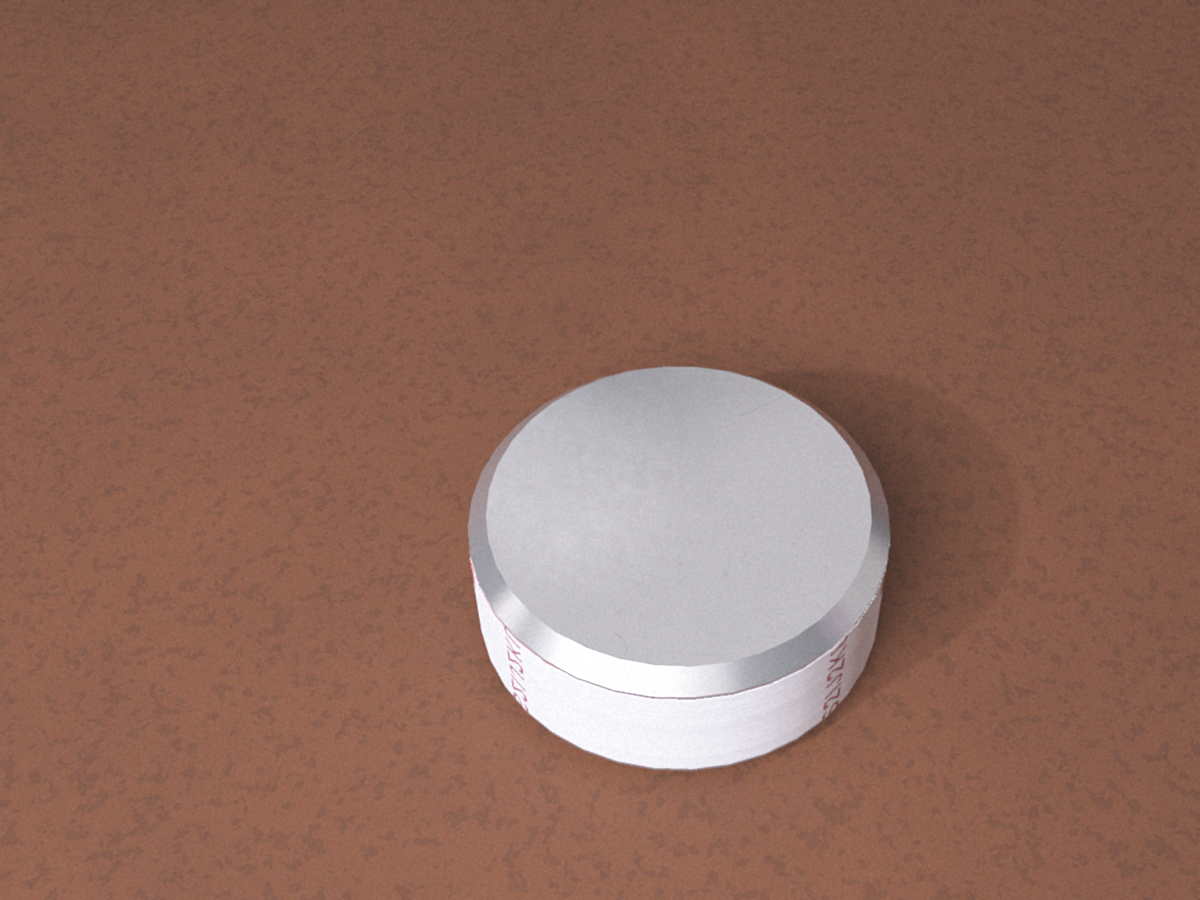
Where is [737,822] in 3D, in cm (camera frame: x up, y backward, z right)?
(-7.3, -31.1, 2.7)

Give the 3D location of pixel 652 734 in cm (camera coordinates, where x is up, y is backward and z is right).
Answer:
(-5.4, -30.5, 1.0)

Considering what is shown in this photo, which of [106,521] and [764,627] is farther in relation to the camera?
[106,521]

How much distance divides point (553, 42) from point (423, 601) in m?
0.209

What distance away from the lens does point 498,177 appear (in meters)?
0.443

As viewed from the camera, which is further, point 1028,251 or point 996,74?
point 996,74

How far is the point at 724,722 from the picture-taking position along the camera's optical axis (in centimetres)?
30.2

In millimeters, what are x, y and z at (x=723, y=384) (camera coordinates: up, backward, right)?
(14, -340, 26)

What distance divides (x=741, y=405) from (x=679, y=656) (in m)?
0.065

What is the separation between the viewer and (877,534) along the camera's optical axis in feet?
1.031

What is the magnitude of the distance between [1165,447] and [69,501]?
0.838 feet

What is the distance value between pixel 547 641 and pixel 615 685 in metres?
0.016

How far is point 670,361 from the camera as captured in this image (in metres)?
0.394

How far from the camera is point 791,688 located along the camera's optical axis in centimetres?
30.2

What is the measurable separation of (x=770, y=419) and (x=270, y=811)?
0.423 feet

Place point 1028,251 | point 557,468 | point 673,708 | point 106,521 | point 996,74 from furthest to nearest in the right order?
1. point 996,74
2. point 1028,251
3. point 106,521
4. point 557,468
5. point 673,708

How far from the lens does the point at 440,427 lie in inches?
15.06

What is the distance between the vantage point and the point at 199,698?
1.098 ft

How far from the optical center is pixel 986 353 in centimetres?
39.2

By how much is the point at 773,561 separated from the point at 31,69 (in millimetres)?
305

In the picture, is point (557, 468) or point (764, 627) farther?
point (557, 468)

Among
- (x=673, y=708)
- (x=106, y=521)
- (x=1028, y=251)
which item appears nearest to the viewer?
(x=673, y=708)

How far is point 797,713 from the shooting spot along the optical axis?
1.017 feet
